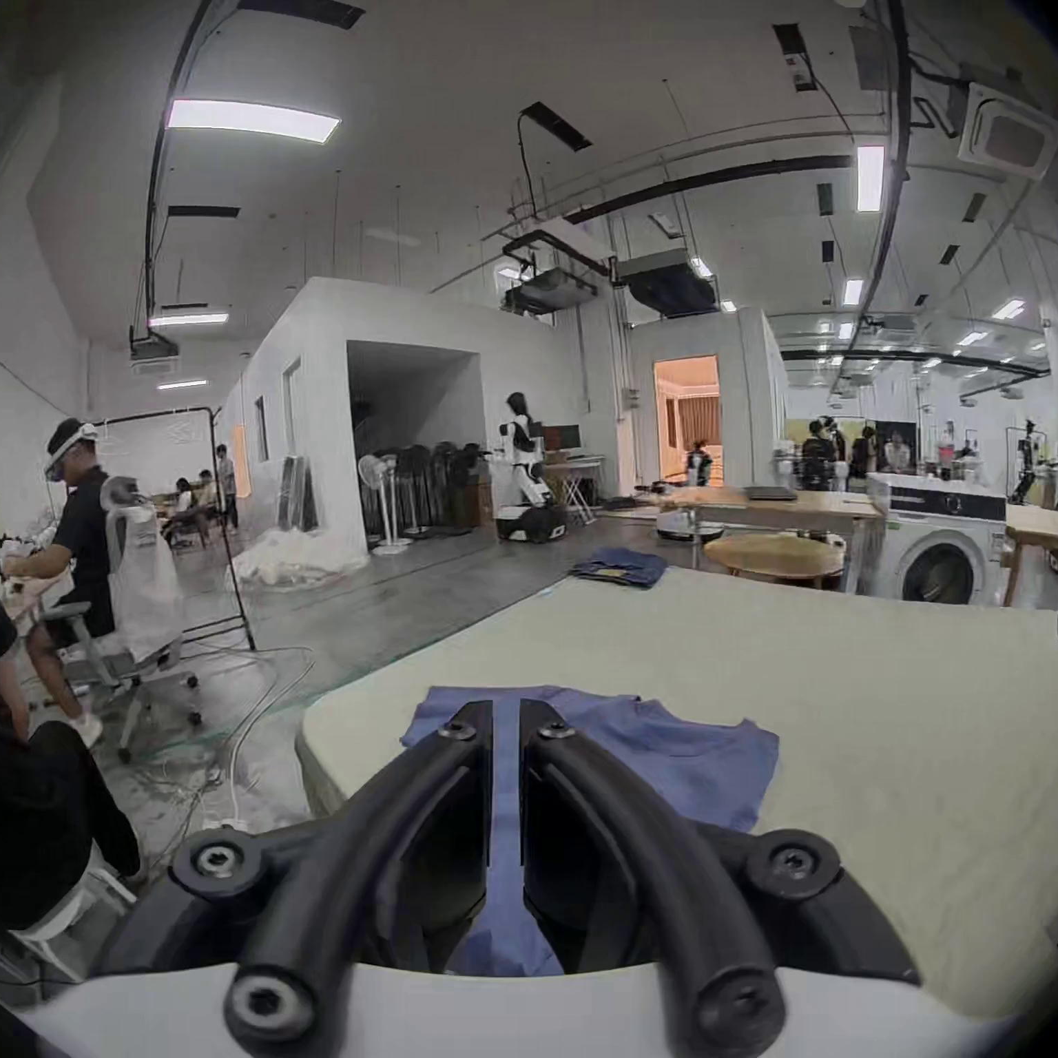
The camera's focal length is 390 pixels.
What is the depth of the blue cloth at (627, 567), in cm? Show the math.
Real span: about 23.9 cm
Edge pixels: (586, 560), (663, 573)
Span in the image = sqrt((663 - 586)^2 + (573 - 560)^2) = 78 px
Depth = focal length * real span / span in the image = 390 * 23.9 / 78 = 119.5 cm
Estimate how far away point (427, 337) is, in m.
4.307
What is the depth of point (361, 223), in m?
4.938
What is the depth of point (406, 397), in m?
6.000
